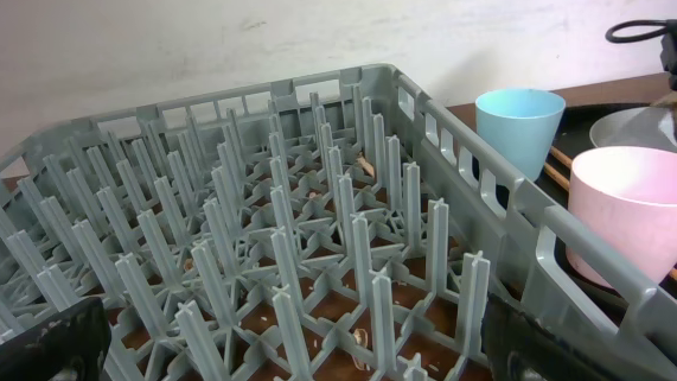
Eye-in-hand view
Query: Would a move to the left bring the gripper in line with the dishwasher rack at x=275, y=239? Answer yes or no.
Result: Yes
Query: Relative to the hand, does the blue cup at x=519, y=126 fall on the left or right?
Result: Right
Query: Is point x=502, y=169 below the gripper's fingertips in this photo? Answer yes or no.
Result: No
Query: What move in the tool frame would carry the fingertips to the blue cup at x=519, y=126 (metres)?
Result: 0.205 metres right, 0.039 metres down and 0.271 metres forward
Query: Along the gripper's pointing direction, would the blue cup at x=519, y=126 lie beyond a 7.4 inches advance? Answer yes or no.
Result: Yes
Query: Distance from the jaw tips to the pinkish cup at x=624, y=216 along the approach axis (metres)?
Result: 0.135 metres
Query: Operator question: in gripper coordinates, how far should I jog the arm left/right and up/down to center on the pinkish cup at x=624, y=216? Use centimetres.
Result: 20.5 centimetres right and 5.4 centimetres down
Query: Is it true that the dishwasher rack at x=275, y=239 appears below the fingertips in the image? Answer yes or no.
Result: No
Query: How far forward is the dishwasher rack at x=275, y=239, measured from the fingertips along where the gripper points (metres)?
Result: 0.133 metres
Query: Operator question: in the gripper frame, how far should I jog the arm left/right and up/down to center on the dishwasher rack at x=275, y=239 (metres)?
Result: 0.015 metres left and 0.069 metres down
